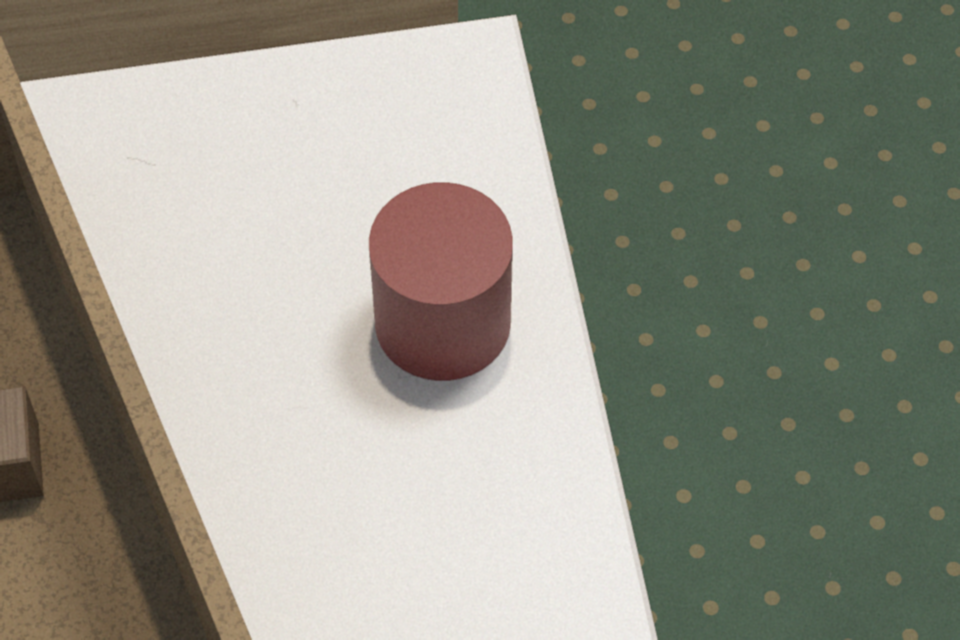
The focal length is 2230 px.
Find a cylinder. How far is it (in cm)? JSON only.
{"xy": [441, 280], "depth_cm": 68.6}
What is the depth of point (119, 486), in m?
0.701
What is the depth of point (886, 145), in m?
1.746
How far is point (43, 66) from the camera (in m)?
1.100
